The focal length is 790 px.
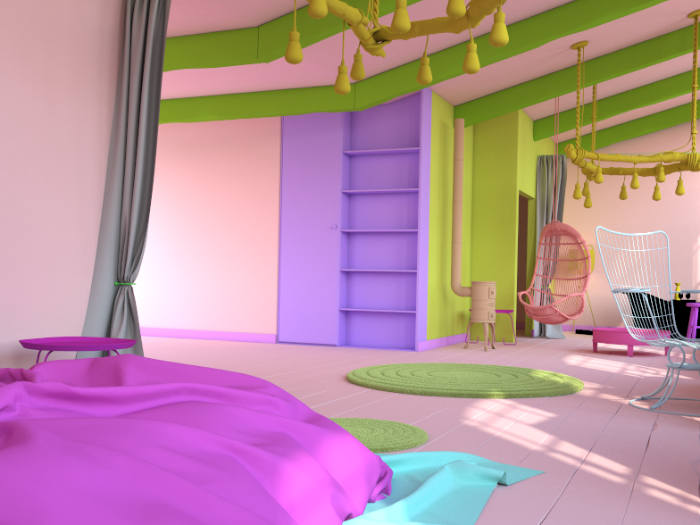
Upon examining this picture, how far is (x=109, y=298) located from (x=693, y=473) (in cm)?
349

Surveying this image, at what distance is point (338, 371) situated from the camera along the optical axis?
6.94 m

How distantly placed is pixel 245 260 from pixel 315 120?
195 cm

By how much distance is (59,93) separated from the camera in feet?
15.5

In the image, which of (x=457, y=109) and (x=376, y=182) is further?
(x=457, y=109)

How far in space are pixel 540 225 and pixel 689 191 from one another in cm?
290

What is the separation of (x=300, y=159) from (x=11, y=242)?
559 centimetres

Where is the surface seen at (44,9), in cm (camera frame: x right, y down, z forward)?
(-176, -145, 460)

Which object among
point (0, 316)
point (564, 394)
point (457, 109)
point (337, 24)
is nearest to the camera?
point (0, 316)

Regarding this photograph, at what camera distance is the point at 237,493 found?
2.07 meters

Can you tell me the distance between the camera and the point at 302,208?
31.8 feet

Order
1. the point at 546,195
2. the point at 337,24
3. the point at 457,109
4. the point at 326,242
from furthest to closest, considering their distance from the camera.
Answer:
the point at 546,195, the point at 457,109, the point at 326,242, the point at 337,24

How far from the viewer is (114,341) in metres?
4.50

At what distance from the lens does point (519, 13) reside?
770 centimetres

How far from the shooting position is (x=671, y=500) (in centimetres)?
298

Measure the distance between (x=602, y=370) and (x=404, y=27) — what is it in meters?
4.62

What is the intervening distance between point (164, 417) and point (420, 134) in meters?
7.08

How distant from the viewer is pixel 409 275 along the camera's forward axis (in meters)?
9.36

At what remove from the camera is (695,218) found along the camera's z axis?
12.9 m

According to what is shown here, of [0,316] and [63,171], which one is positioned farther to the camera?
[63,171]

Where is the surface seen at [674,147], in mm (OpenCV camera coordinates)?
(5363, -1894, 13066)

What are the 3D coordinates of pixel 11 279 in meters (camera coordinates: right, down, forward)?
(-1.87, 0.10, 4.39)

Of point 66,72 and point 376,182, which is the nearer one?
point 66,72
